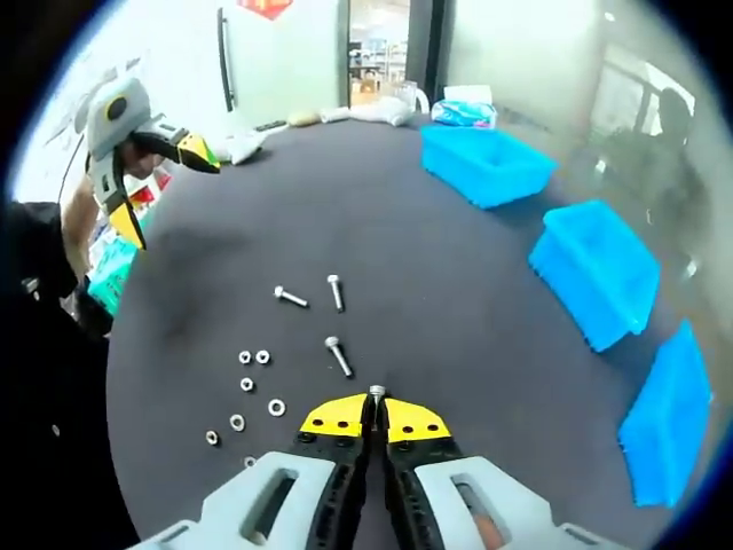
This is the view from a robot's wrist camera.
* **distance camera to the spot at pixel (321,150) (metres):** 0.317
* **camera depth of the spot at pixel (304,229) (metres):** 0.204
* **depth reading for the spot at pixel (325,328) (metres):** 0.149
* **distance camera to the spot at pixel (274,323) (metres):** 0.149
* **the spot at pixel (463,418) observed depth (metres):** 0.115
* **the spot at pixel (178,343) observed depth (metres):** 0.132
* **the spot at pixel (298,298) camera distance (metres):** 0.162
